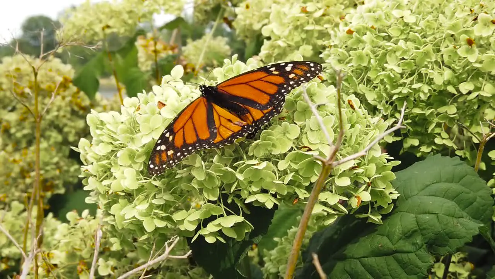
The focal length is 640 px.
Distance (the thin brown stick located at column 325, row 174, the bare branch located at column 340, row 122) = 0.022m
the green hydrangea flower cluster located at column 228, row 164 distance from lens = 0.343m
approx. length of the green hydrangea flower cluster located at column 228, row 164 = 0.172m
